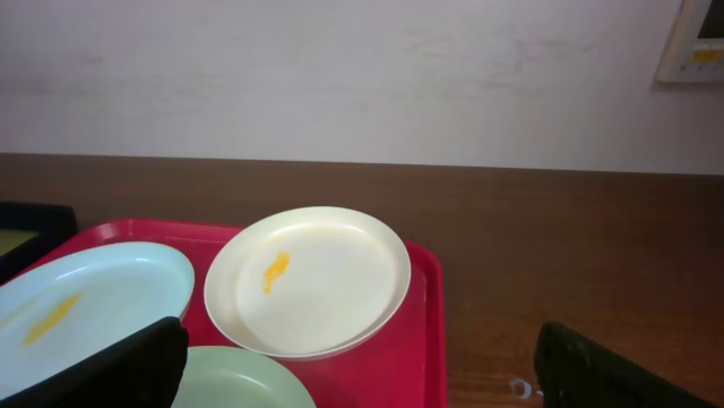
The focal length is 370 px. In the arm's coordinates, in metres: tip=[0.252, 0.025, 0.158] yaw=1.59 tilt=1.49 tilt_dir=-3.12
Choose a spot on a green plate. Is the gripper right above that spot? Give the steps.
Green plate: at (234, 377)
Spot straight below the gripper: below the image
Offset right in the image ~ -0.096 m
Offset up in the image ~ 0.106 m
Image right, in the arm's axes = (cos(yaw), sin(yaw)) = (cos(1.59), sin(1.59)) = (-0.019, 1.000)
Image up, in the arm's axes = (-sin(yaw), cos(yaw)) = (-1.000, -0.019)
Move = offset right * image right + offset up * image up = -0.096 * (-0.019, 1.000) + 0.106 * (-1.000, -0.019) = (-0.104, -0.098) m
New position = tip + move = (0.252, 0.025) + (-0.104, -0.098) = (0.148, -0.073) m
Distance to move = sqrt((-0.104)**2 + (-0.098)**2) = 0.143 m
Lined up (within 0.02 m)? 0.143 >= 0.02, so no
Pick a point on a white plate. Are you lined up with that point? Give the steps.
White plate: at (335, 295)
Spot straight below the gripper: below the image
Offset right in the image ~ -0.028 m
Offset up in the image ~ 0.194 m
Image right, in the arm's axes = (cos(yaw), sin(yaw)) = (cos(1.59), sin(1.59)) = (-0.019, 1.000)
Image up, in the arm's axes = (-sin(yaw), cos(yaw)) = (-1.000, -0.019)
Move = offset right * image right + offset up * image up = -0.028 * (-0.019, 1.000) + 0.194 * (-1.000, -0.019) = (-0.193, -0.032) m
New position = tip + move = (0.252, 0.025) + (-0.193, -0.032) = (0.059, -0.007) m
Distance to move = sqrt((-0.193)**2 + (-0.032)**2) = 0.196 m
Lined up (within 0.02 m)? 0.196 >= 0.02, so no
